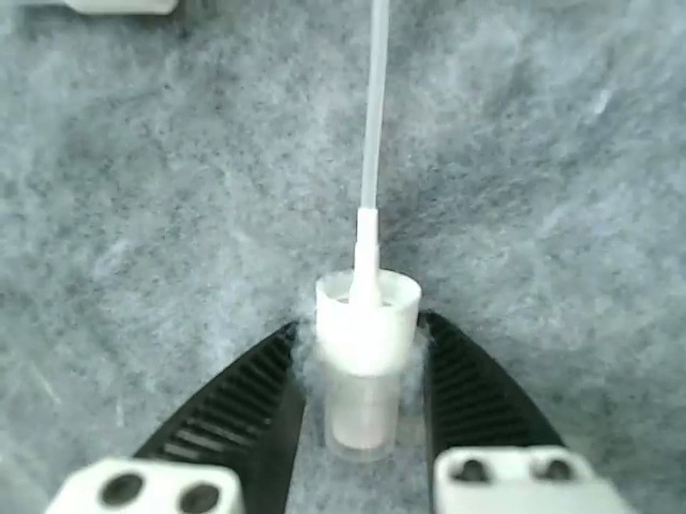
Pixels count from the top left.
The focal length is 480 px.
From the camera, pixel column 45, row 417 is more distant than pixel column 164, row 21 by 3.6cm.
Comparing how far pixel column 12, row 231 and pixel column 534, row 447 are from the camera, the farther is pixel column 12, row 231.
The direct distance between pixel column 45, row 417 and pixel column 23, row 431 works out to 0.9cm.
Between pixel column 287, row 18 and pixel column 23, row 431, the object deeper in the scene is pixel column 23, row 431.
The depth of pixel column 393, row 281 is 11.3cm.
